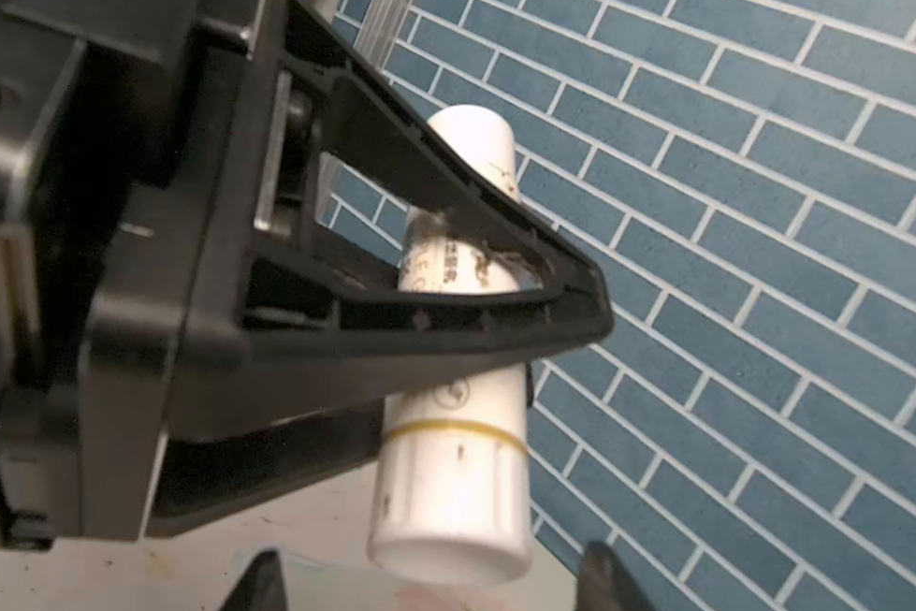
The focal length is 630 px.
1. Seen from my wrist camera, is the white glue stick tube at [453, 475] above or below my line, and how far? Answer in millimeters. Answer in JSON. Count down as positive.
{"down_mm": -10}
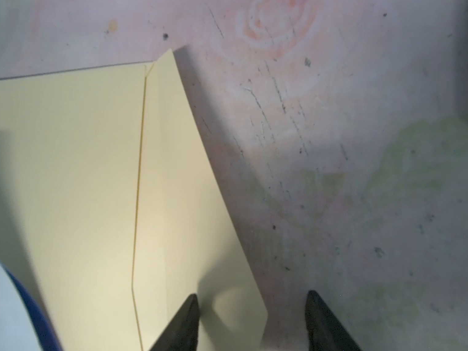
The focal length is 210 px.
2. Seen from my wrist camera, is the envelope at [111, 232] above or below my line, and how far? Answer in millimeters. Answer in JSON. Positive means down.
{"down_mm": -18}
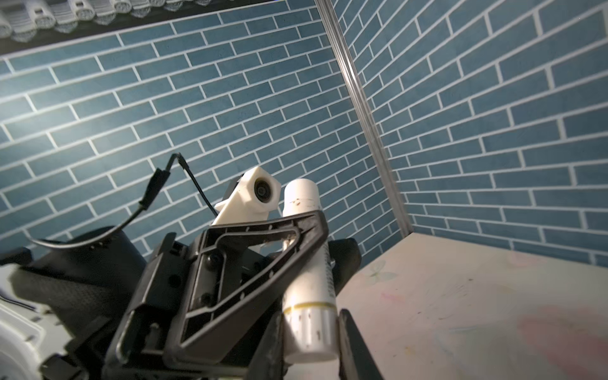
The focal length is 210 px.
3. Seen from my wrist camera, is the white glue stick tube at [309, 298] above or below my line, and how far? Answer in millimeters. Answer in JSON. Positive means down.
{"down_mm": -11}
